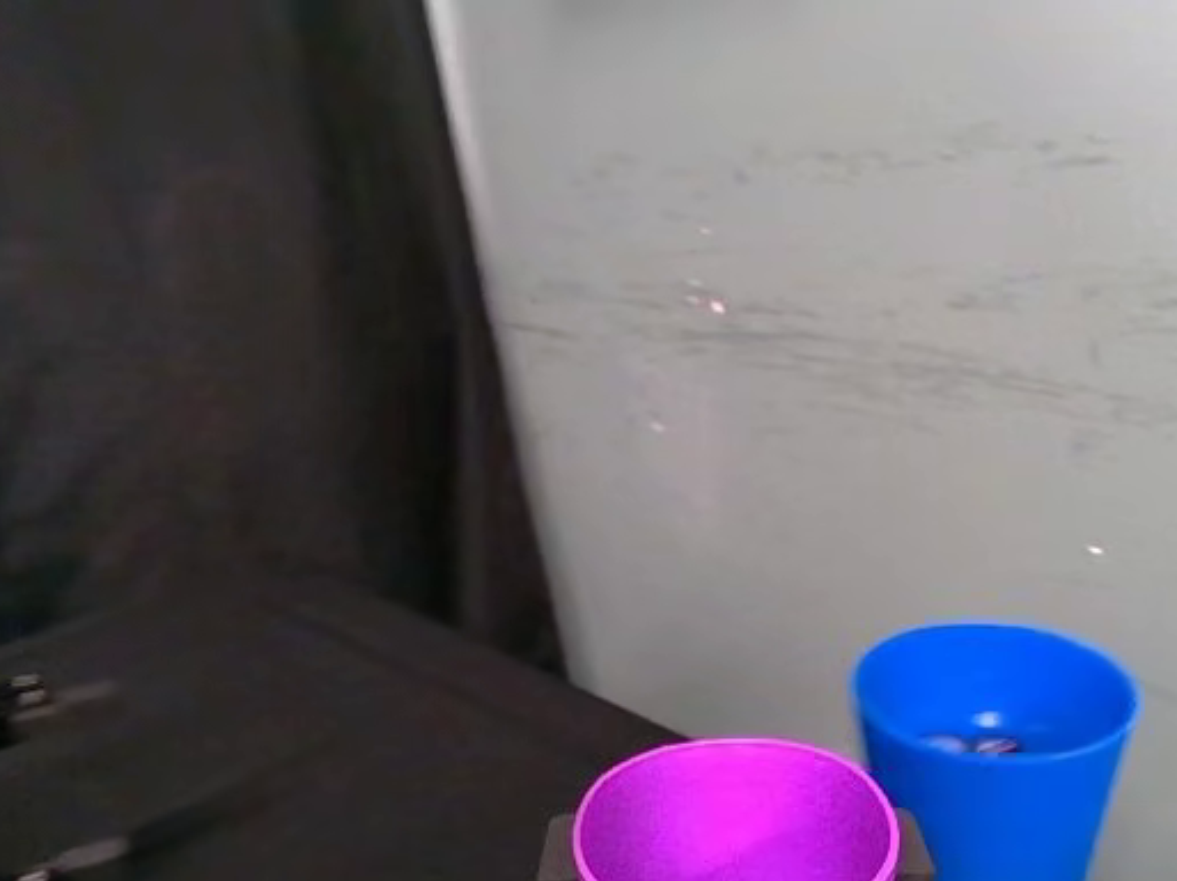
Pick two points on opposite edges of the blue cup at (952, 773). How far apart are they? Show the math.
Physical span ≈ 5.1 cm
Edges: (869, 749), (1102, 816)
Span in pixels = √((1102 - 869)² + (816 - 749)²) = 242 px
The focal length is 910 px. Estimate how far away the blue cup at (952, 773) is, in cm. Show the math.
Depth = focal length · physical span / span in pixels = 910 · 5.1 / 242 = 19.2 cm
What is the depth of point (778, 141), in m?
0.646
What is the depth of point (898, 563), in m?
0.699
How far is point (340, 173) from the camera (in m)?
0.772
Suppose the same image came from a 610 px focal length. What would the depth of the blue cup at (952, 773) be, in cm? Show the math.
Depth = focal length · physical span / span in pixels = 610 · 5.1 / 242 = 12.9 cm
